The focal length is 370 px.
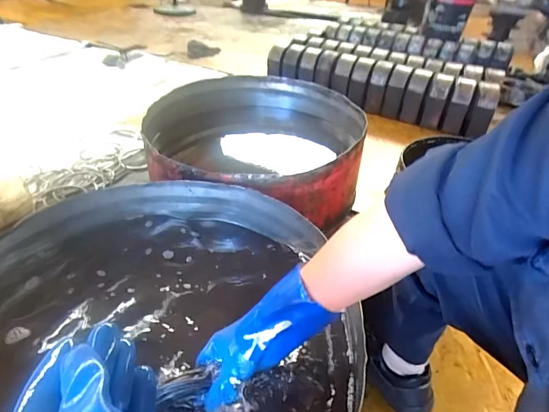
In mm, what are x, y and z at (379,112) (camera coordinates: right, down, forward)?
(484, -431, 1688)

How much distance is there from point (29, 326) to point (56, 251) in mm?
139

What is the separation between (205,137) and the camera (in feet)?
3.91

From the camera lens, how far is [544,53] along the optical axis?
208.7 centimetres

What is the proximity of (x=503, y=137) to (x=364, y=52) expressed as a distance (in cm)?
170.3

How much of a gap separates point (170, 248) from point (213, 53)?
2225mm

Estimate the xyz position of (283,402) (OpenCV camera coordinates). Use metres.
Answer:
(0.010, 0.243, 0.474)

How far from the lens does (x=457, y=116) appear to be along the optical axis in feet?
5.22

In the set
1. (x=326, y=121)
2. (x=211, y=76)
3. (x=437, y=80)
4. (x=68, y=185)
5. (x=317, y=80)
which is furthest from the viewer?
(x=211, y=76)

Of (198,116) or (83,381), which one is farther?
(198,116)

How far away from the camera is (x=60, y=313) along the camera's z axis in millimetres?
562

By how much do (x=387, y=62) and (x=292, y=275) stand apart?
1472 millimetres

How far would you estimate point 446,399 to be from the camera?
0.78m

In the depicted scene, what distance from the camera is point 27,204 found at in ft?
3.61

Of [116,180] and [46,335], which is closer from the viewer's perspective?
[46,335]

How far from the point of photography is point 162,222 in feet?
2.40

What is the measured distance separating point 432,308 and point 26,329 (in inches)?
23.07

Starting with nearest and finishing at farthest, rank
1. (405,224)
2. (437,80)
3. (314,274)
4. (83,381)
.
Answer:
1. (83,381)
2. (405,224)
3. (314,274)
4. (437,80)

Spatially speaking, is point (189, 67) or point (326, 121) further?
point (189, 67)

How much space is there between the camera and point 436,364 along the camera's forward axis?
2.718 ft

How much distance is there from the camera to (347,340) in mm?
548

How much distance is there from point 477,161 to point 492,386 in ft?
2.36

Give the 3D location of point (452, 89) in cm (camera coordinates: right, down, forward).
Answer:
(75.6, -49.9, 155.7)
